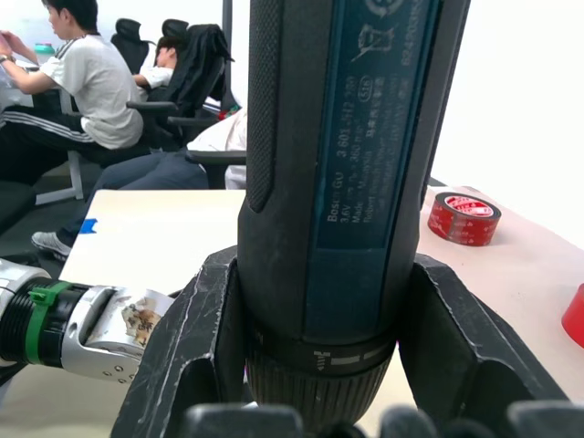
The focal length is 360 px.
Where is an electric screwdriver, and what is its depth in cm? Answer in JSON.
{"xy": [349, 91], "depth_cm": 5.5}
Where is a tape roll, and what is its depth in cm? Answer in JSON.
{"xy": [463, 219], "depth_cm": 55.3}
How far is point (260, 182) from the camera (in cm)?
6.2
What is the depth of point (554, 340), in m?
0.385
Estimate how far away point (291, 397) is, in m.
0.077
